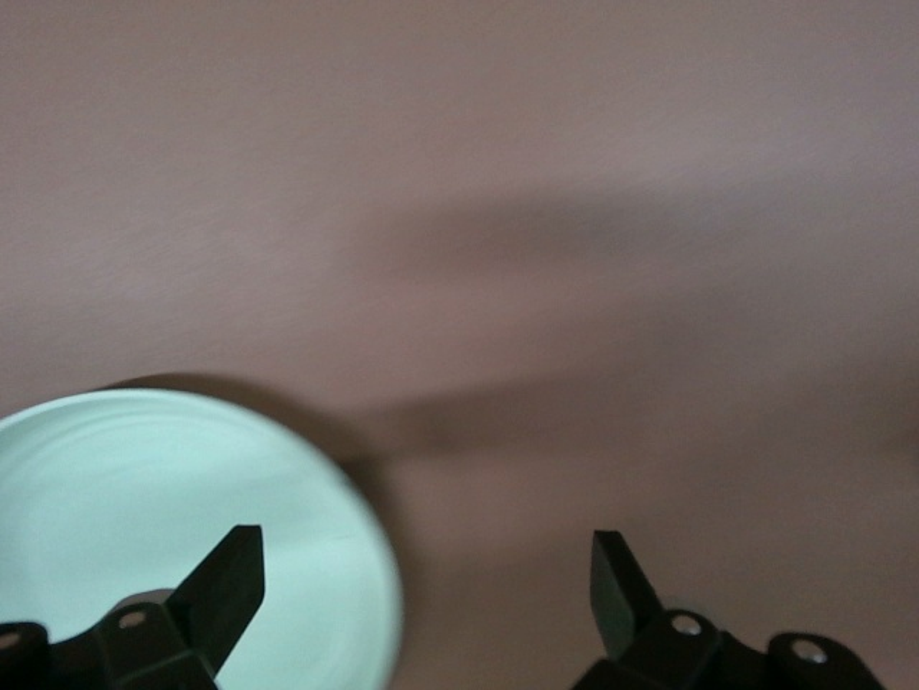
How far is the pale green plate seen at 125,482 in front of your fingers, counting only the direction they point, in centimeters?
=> approximately 7.1 cm
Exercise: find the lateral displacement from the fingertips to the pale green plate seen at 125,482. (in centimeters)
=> 13.4 cm left
